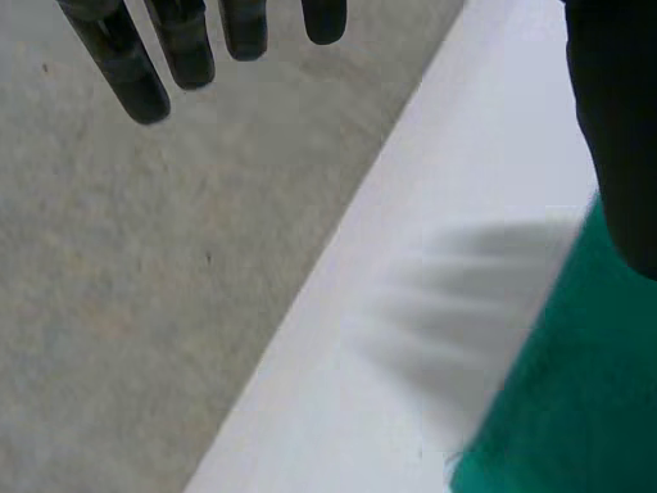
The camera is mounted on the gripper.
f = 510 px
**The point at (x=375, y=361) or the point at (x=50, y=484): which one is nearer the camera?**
The point at (x=375, y=361).

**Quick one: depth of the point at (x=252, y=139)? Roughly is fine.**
518 mm.

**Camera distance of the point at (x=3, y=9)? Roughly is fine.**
453 mm.

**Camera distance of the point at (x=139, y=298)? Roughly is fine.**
489 mm.

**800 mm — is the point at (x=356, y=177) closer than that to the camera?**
Yes.

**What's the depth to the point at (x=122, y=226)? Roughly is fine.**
485 mm.

